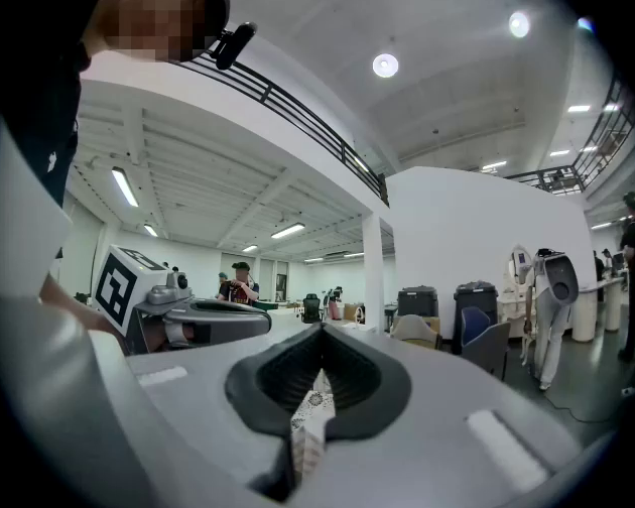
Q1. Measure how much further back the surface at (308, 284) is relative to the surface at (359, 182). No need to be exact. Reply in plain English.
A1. Around 4.1 meters, I think.

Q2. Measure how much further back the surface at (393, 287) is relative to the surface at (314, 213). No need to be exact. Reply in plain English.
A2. Around 2.0 meters, I think.

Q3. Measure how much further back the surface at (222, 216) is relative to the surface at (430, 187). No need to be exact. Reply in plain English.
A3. Around 0.6 meters, I think.

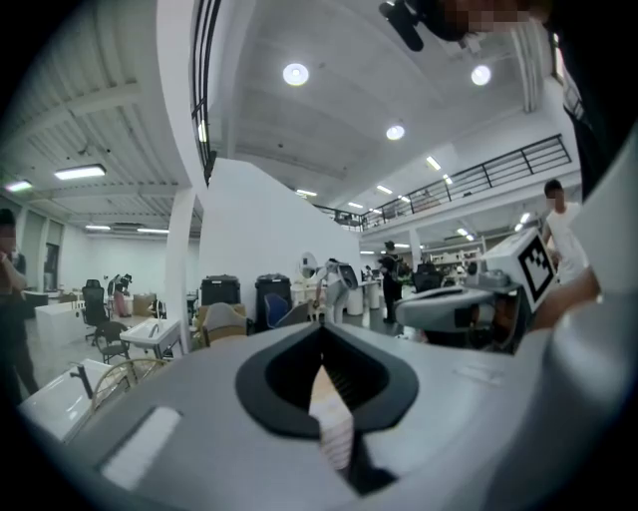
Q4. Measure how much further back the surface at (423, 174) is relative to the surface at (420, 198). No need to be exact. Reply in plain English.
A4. Around 1.6 meters, I think.

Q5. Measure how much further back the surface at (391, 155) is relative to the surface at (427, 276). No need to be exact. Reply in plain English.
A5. Around 3.4 meters, I think.

